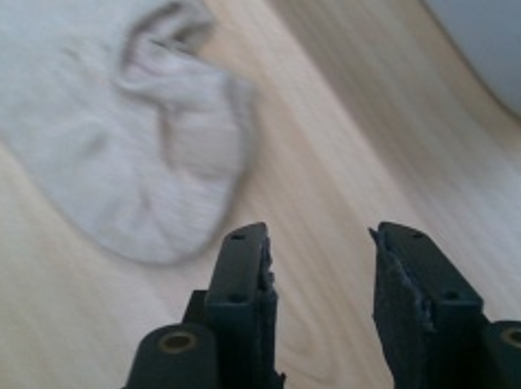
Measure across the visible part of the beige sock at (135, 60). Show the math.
Real size ≈ 9.1 cm
Edge pixels: (0, 138), (210, 18)
Size in the image = √((210 - 0)² + (138 - 18)²) = 242 px
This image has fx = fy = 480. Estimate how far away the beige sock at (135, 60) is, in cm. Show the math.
Depth = focal length × real size / size in the image = 480 × 9.1 / 242 = 18.0 cm
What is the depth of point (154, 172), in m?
0.175
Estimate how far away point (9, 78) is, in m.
0.180
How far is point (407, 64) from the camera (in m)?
0.172
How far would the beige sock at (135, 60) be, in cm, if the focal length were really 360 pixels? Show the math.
Depth = focal length × real size / size in the image = 360 × 9.1 / 242 = 13.5 cm
